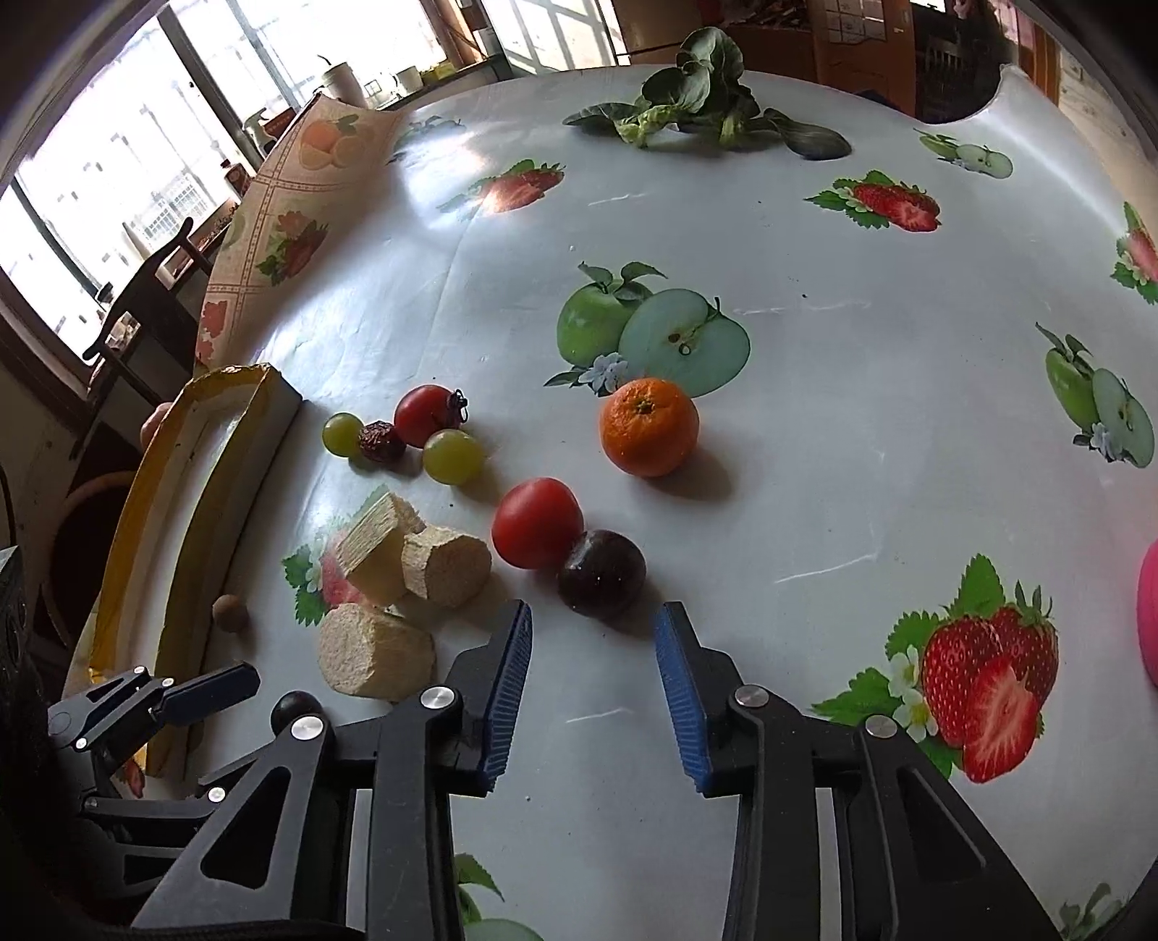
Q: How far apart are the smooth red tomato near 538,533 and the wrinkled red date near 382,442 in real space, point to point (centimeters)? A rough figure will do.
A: 11 centimeters.
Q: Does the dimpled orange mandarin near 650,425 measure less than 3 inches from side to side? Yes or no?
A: Yes.
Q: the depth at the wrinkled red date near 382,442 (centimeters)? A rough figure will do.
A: 20 centimeters.
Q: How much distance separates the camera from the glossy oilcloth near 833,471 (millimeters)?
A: 141 millimeters.
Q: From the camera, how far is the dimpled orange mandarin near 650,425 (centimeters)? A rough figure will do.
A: 15 centimeters.
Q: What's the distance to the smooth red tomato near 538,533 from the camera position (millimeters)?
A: 144 millimeters.
